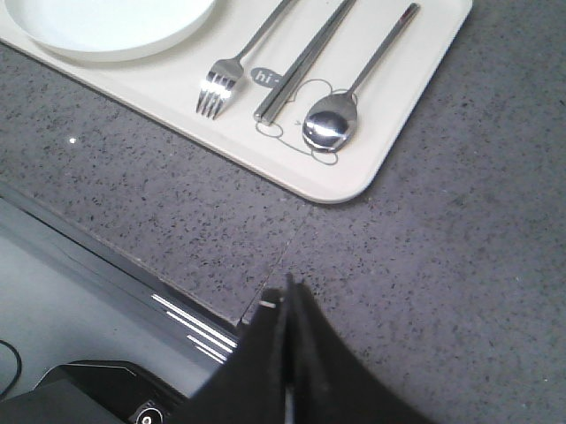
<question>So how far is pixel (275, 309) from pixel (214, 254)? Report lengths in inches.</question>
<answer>About 7.3 inches.</answer>
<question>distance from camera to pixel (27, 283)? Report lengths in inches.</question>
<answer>About 44.8 inches.</answer>
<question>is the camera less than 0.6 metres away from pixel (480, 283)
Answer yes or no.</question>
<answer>Yes.</answer>
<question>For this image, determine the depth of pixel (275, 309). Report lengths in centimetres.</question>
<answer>About 9.9 centimetres.</answer>
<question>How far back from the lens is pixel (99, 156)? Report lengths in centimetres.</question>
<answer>About 31.4 centimetres.</answer>
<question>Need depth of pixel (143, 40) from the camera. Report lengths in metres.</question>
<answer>About 0.360 metres.</answer>
